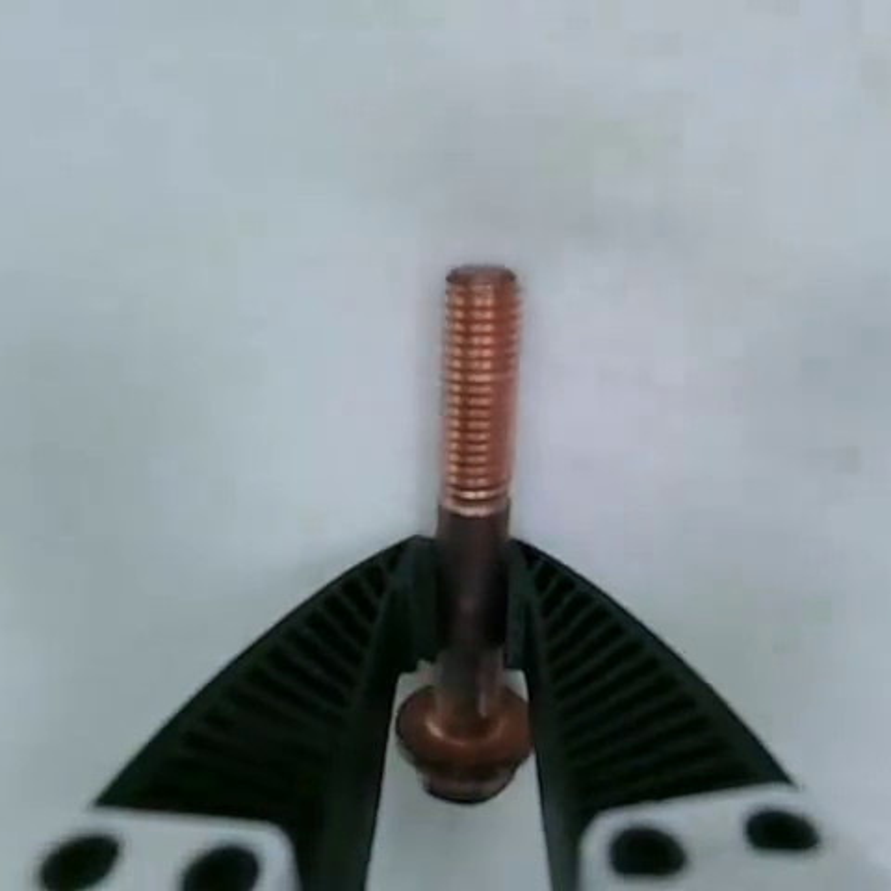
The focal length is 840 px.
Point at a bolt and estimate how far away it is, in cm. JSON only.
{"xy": [479, 390], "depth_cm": 11.1}
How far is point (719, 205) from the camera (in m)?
0.105
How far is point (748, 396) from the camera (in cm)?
11.3
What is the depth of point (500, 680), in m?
0.128
